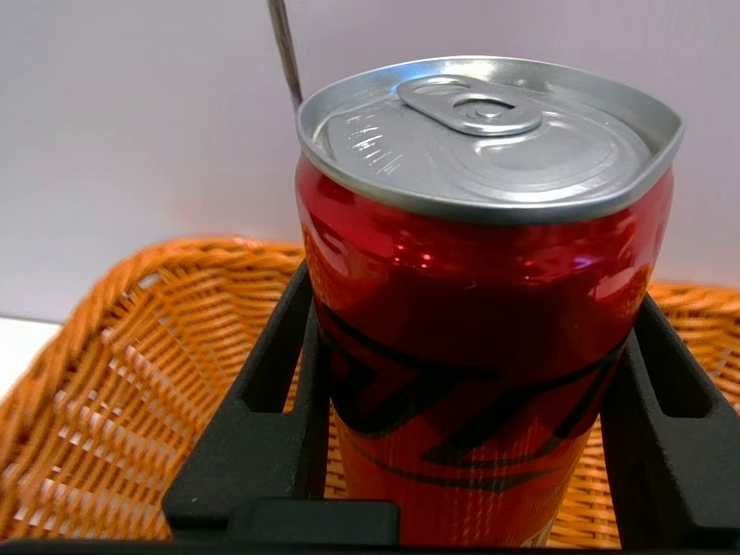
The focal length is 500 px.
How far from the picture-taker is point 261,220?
215 millimetres

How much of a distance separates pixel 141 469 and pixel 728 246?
0.243 meters

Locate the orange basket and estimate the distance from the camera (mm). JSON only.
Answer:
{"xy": [109, 370], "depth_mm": 199}

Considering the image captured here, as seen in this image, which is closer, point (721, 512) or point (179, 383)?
point (721, 512)

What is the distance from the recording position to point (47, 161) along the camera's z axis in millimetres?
224

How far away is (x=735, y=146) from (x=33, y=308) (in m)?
0.363

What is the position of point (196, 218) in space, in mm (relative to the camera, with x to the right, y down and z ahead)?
(-74, -26, 224)

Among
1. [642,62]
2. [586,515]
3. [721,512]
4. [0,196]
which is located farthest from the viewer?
[0,196]

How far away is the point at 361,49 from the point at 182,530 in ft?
0.461

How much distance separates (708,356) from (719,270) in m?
0.034

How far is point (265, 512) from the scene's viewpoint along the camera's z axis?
0.066m

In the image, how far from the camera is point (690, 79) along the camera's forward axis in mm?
139

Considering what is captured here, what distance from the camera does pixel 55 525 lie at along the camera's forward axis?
17.5 cm

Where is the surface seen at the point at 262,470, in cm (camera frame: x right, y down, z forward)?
(-1.5, 2.8, 7.4)

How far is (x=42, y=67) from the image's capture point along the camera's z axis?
19.2cm

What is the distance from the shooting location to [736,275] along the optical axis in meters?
0.181

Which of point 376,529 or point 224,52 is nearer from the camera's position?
point 376,529

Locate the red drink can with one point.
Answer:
[478,294]

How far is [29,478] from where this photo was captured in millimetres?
170
